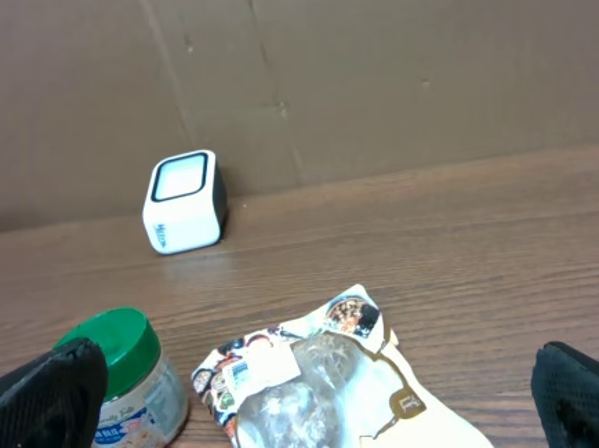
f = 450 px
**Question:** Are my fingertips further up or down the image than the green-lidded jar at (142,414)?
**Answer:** In the image, the fingertips appear further up.

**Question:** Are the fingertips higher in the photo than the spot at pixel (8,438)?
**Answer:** Yes.

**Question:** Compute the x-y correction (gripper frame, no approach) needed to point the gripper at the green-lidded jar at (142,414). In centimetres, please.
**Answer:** The gripper should go 11.5 cm to the left and 17.2 cm down.

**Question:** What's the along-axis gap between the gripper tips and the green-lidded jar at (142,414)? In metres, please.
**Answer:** That'd be 0.128 m.

